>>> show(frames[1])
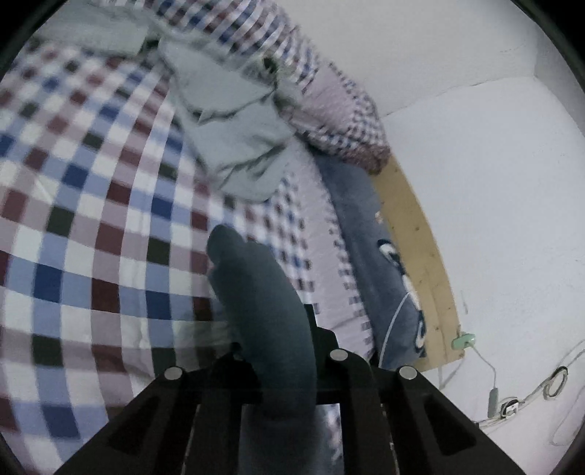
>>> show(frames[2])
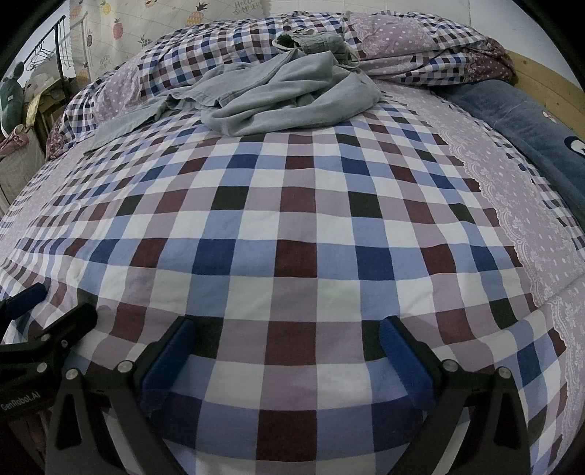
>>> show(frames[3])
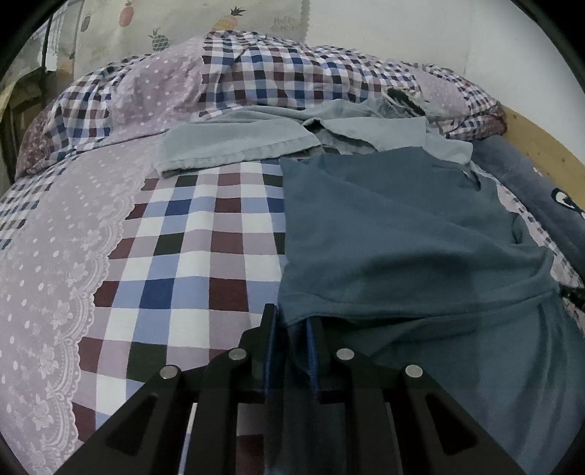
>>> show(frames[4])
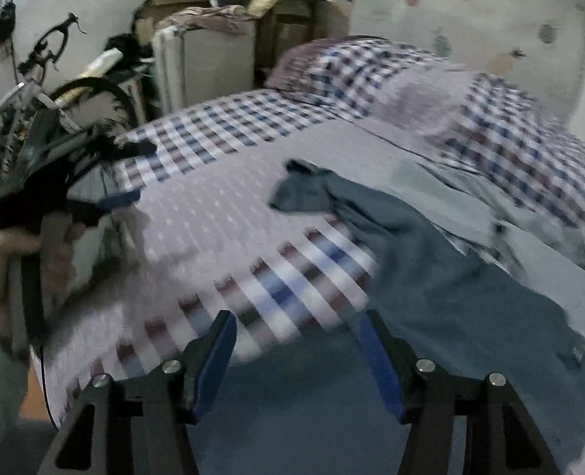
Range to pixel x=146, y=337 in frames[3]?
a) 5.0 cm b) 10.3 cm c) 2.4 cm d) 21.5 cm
b
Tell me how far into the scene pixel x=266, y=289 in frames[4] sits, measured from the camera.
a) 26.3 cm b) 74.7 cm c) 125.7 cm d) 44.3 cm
a
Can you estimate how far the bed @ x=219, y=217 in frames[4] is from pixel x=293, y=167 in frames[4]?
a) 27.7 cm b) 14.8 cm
b
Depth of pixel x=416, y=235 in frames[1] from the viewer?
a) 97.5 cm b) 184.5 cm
a
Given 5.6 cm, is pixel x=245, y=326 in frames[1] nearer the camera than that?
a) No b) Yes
a
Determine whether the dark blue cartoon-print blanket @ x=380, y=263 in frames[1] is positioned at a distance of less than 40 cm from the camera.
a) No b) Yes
a
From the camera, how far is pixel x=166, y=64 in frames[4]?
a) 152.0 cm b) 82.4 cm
b
